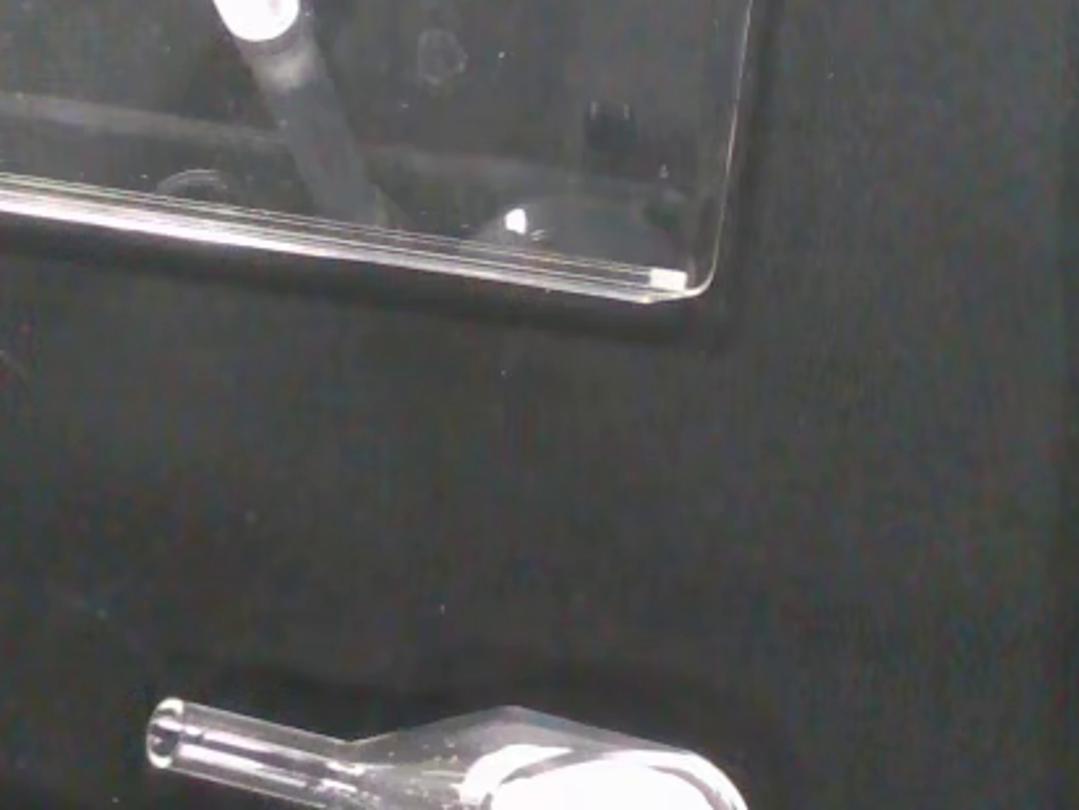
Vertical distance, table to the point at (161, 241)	0.00 metres
